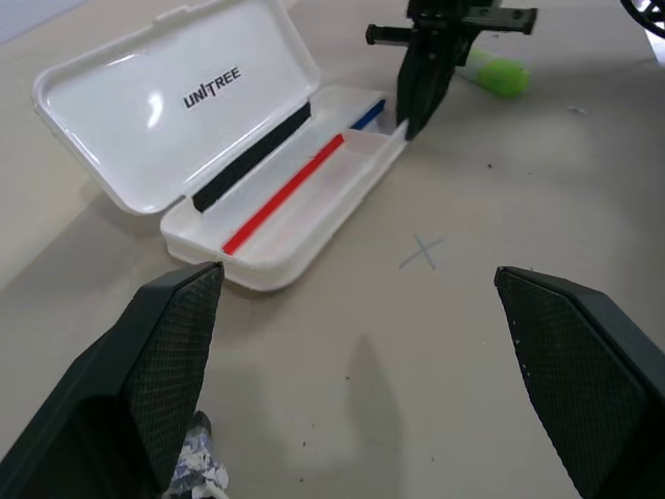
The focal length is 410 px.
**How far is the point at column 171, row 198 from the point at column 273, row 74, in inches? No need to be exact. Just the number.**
5

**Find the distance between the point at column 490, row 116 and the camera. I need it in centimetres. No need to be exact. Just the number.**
31

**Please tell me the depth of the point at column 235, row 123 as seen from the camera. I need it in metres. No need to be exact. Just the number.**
0.29

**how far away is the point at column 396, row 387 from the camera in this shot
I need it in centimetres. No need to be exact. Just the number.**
18

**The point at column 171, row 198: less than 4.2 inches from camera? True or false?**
False

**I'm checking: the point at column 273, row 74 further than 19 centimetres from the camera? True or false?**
True

